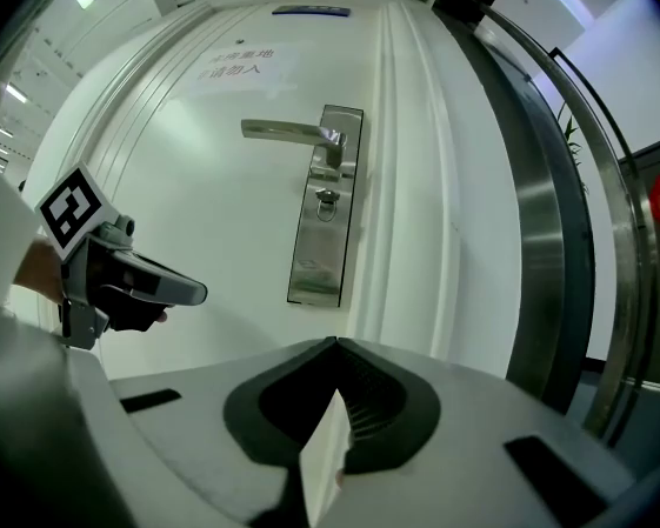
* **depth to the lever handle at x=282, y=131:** 18 centimeters
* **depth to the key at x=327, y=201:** 23 centimeters
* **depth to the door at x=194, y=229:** 23 centimeters
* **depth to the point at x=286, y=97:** 25 centimeters
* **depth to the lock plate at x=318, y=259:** 23 centimeters
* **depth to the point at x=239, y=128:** 24 centimeters
